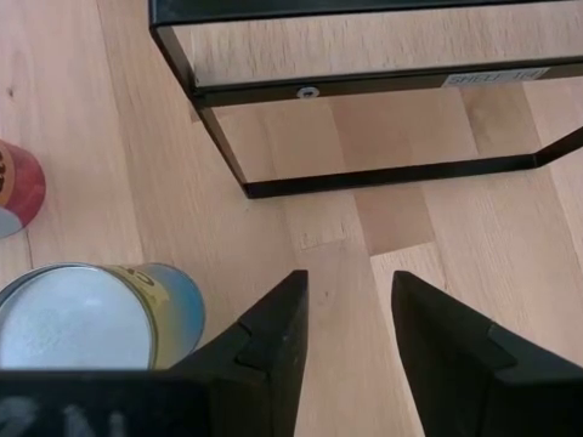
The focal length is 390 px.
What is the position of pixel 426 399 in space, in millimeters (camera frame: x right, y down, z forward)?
(30, 40, 85)

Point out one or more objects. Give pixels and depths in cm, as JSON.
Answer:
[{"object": "silver-topped can", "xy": [75, 318], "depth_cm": 15.7}]

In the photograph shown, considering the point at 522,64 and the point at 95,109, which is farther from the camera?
the point at 95,109

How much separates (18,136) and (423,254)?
0.278m

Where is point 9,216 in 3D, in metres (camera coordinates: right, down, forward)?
(-0.166, -0.001, 0.242)

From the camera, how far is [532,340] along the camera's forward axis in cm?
24.9

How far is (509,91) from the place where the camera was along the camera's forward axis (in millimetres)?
274

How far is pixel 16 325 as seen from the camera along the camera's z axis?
0.515 feet

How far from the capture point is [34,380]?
0.111 ft

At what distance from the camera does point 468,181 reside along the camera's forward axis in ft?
0.867

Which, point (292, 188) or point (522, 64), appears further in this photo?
point (292, 188)

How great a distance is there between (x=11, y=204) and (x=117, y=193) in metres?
0.056

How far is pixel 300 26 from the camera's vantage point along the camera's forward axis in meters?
0.118

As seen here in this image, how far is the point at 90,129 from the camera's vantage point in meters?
0.270

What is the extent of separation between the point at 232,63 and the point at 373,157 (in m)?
0.167

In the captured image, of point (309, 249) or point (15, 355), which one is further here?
point (309, 249)

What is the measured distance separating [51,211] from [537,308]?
0.326m

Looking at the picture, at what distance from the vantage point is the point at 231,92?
119 mm
